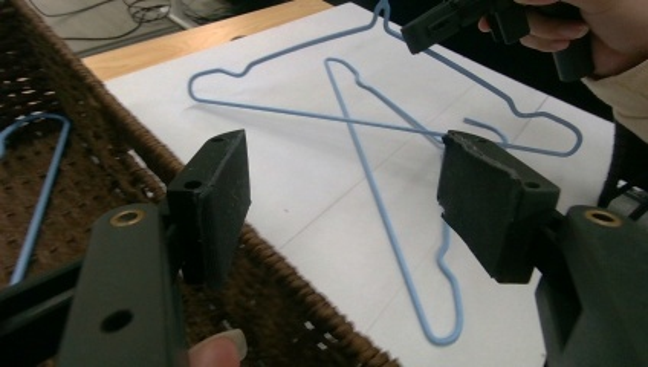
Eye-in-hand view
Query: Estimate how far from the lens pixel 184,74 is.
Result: about 41.2 centimetres
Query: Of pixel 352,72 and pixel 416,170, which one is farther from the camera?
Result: pixel 352,72
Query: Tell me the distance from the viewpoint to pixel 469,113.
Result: about 44.5 centimetres
